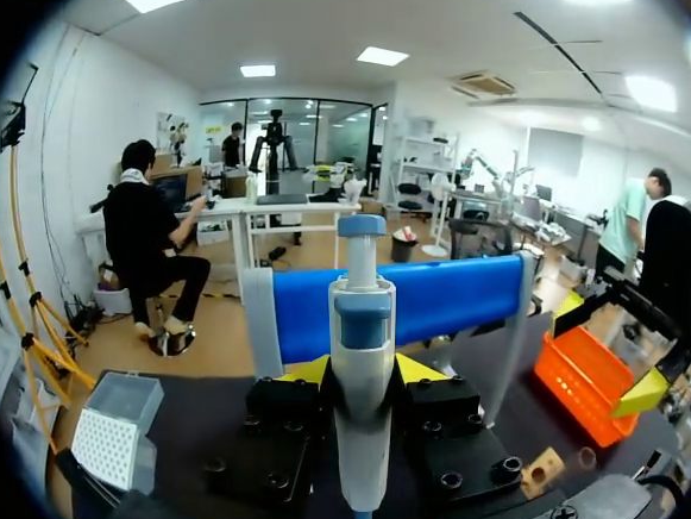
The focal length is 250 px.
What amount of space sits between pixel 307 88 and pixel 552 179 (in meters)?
5.783

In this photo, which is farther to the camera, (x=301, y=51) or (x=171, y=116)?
(x=171, y=116)

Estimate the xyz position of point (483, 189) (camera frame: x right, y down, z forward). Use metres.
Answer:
(1.919, -0.987, 3.069)

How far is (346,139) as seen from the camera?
5.304 metres

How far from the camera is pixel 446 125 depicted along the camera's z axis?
4188mm

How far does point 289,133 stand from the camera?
16.377 ft

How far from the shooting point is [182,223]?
3.710 feet

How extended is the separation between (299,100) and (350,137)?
4.831ft

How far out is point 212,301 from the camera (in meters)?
1.811

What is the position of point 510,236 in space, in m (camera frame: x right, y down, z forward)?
(0.918, -0.133, 1.189)

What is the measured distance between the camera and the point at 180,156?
3.482 m

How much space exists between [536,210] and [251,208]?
7.560ft

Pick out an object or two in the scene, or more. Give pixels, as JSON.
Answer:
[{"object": "tip box", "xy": [108, 435]}]

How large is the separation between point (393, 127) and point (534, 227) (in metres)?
3.458

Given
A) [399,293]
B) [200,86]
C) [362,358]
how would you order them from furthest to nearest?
[200,86] > [399,293] > [362,358]

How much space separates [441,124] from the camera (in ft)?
13.661

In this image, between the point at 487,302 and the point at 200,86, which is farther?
the point at 200,86

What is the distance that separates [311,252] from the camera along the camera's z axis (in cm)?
278.4
